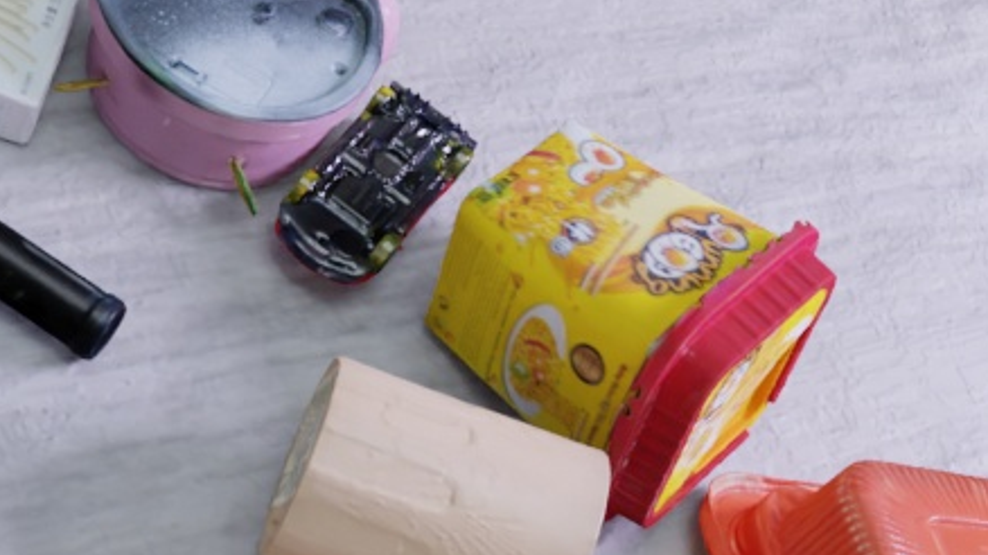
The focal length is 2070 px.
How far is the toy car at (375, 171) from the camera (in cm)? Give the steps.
Endpoints: (435, 108), (302, 267)
Real size ≈ 8.4 cm
Apparent size = √((435 − 302)² + (267 − 108)²) = 207 px
Distance from the camera = focal length × real size ÷ apparent size = 2070 × 8.4 ÷ 207 = 84.0 cm
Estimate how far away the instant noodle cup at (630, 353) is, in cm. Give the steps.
Endpoints: (491, 176), (747, 437)
Real size ≈ 14.3 cm
Apparent size = √((747 − 491)² + (437 − 176)²) = 366 px
Distance from the camera = focal length × real size ÷ apparent size = 2070 × 14.3 ÷ 366 = 80.9 cm
